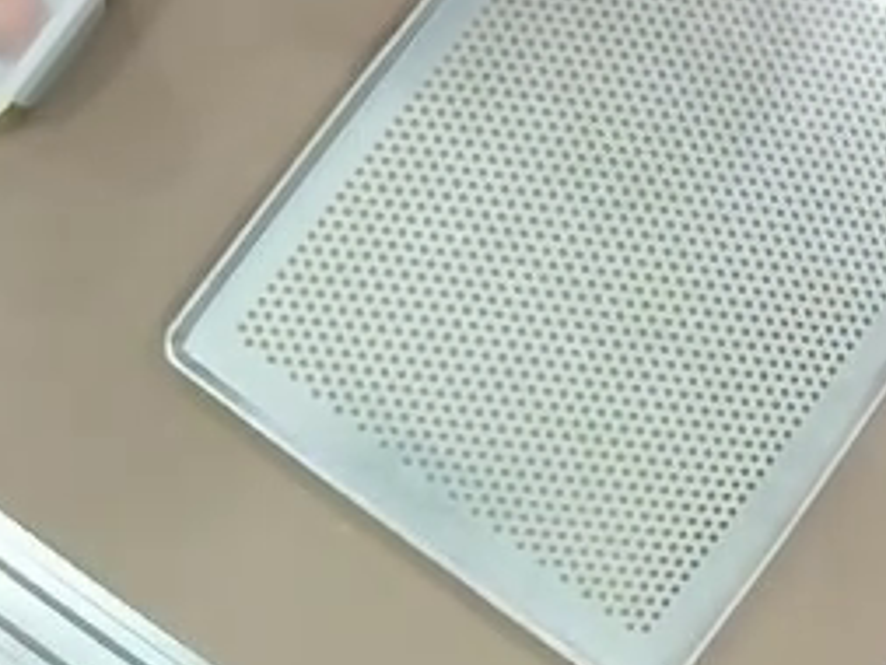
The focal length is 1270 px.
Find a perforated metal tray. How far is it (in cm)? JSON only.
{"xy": [583, 292], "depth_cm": 62.4}
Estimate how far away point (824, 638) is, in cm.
63.0
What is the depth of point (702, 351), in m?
0.62
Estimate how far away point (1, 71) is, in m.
0.61
